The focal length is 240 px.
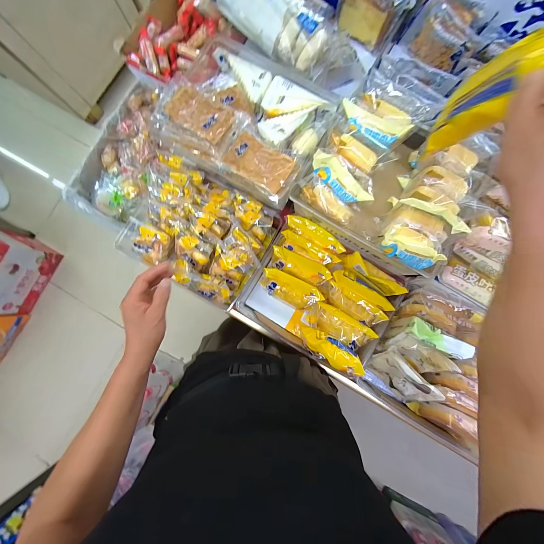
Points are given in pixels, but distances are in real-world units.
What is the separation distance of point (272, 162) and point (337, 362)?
410 millimetres

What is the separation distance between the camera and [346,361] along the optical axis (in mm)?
492

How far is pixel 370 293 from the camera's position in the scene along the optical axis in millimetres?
512

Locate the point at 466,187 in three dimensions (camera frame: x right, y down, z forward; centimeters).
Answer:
(33.8, -14.7, 41.5)

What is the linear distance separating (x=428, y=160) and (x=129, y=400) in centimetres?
61.1

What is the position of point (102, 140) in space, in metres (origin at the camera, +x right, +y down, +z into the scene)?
(-0.448, -0.348, 0.634)

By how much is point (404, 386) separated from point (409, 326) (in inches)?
5.19

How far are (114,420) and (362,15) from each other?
33.08 inches

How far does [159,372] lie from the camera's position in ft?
3.712

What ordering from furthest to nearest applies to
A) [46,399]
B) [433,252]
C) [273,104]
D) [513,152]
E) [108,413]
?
1. [46,399]
2. [273,104]
3. [433,252]
4. [108,413]
5. [513,152]

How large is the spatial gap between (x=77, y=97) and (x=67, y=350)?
63.03 inches

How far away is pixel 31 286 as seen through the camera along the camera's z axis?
1292mm

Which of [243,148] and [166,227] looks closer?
[243,148]

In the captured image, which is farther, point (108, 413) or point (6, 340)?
point (6, 340)

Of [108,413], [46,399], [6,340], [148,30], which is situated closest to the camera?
[108,413]

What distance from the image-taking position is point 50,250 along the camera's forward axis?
135.2 cm

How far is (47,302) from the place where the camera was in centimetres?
142.1

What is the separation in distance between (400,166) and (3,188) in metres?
2.152

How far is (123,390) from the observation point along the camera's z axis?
31.4cm

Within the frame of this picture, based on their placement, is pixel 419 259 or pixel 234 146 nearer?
pixel 419 259

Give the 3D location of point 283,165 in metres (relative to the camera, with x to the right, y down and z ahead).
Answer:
(0.021, -0.194, 0.437)

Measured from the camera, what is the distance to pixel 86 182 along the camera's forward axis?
637 millimetres

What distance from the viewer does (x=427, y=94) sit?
1.458ft
